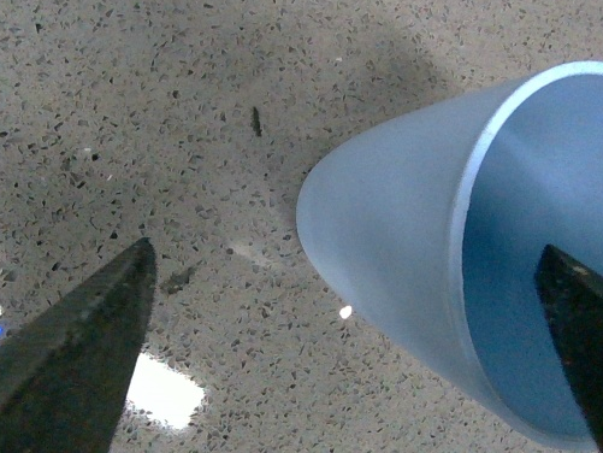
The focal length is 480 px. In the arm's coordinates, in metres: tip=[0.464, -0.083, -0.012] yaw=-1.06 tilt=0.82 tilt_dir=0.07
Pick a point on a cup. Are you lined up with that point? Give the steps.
Cup: at (431, 236)
Going straight down, the gripper lands at: (346, 257)
Offset right in the picture ≈ 0.005 m
Offset up in the picture ≈ 0.003 m
Picture right, in the arm's axes = (cos(yaw), sin(yaw)) = (cos(-1.06), sin(-1.06)) = (0.489, -0.872)
Picture up, in the arm's axes = (-sin(yaw), cos(yaw)) = (0.872, 0.489)
Move = offset right · picture right + offset up · picture up = 0.005 · (0.489, -0.872) + 0.003 · (0.872, 0.489) = (0.005, -0.003) m
New position = tip + move = (0.464, -0.083) + (0.005, -0.003) = (0.469, -0.086) m
Length of the move = √(0.005² + (-0.003)²) = 0.006 m
Lined up (within 0.02 m)? 0.006 < 0.02, so yes
